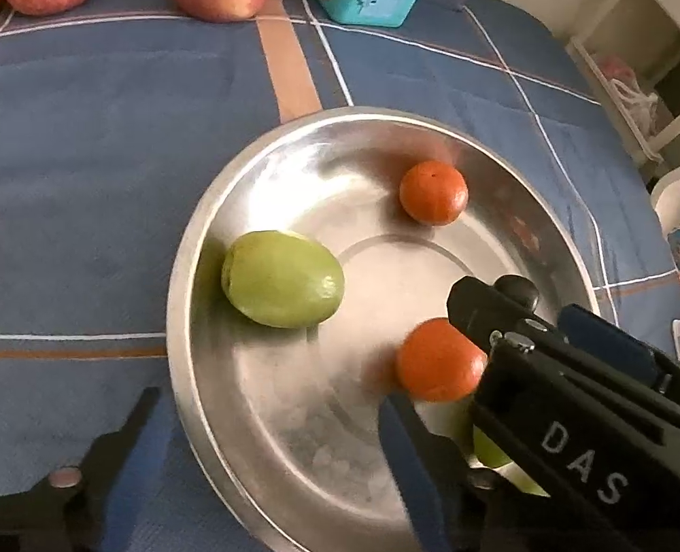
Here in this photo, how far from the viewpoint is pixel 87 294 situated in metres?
0.155

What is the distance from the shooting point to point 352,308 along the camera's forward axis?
7.80 inches

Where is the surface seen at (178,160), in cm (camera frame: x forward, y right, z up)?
(18.8, -7.8, 5.8)

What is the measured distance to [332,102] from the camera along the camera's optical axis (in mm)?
232

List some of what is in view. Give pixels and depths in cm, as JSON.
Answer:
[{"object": "orange", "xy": [438, 359], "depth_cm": 16.7}, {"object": "blue checked cloth", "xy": [73, 160], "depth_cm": 17.0}]

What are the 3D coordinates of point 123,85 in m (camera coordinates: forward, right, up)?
(0.193, -0.117, 0.108)

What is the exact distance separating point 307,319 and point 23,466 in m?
0.135

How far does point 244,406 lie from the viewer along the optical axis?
0.518ft

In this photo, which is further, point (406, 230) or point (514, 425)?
point (406, 230)

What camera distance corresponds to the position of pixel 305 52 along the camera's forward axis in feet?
0.818

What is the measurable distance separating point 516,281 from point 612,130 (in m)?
0.348

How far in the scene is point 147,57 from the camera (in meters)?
0.206

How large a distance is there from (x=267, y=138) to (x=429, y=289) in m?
0.112

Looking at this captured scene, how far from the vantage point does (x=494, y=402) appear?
85 millimetres

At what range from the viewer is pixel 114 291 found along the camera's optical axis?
0.524 ft

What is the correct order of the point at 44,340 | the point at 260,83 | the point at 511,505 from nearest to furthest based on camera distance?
1. the point at 511,505
2. the point at 44,340
3. the point at 260,83

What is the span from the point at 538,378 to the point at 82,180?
199 millimetres

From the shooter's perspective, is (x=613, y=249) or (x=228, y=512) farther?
(x=613, y=249)
